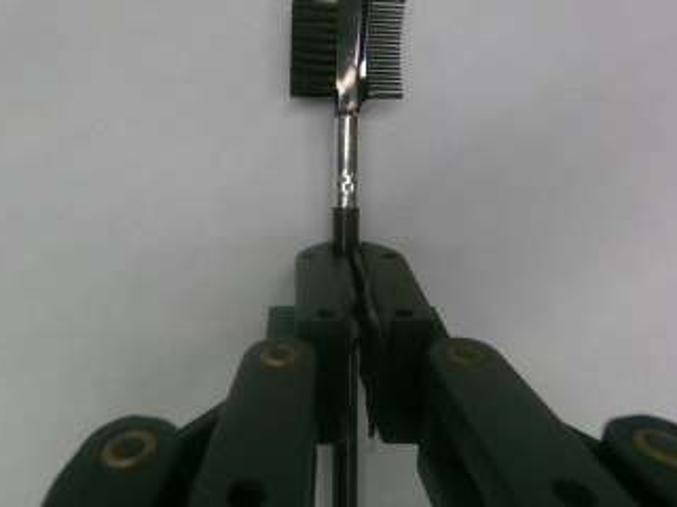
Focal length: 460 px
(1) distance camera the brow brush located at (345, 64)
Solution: Somewhere near 8.9 centimetres.
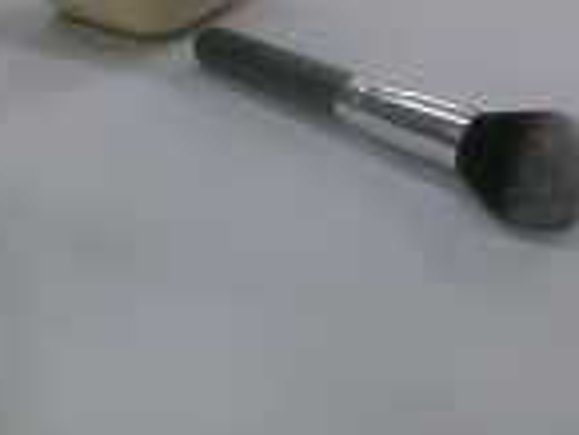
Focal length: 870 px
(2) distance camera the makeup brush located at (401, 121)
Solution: Somewhere near 27.8 centimetres.
